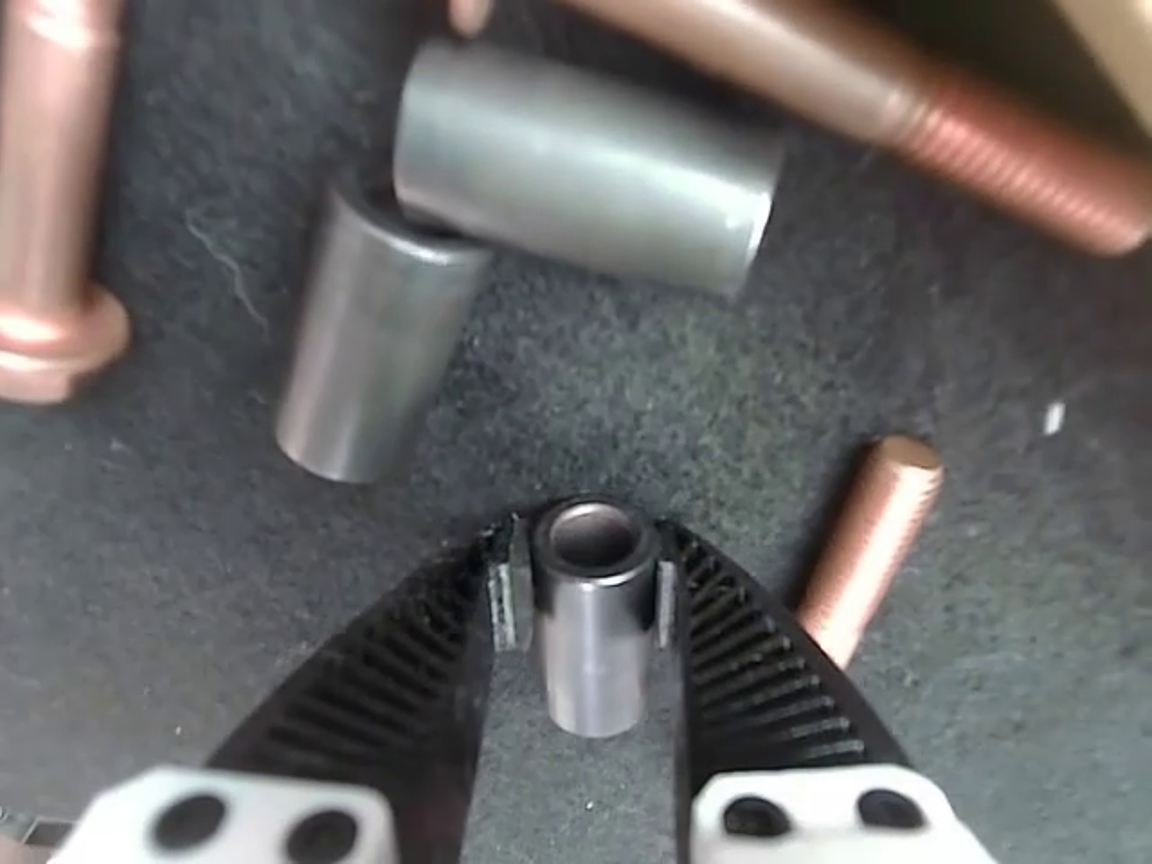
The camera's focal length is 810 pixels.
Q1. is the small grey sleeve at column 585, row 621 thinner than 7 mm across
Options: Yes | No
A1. No

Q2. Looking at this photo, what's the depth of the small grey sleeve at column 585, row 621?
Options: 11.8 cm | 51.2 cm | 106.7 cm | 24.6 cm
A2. 11.8 cm

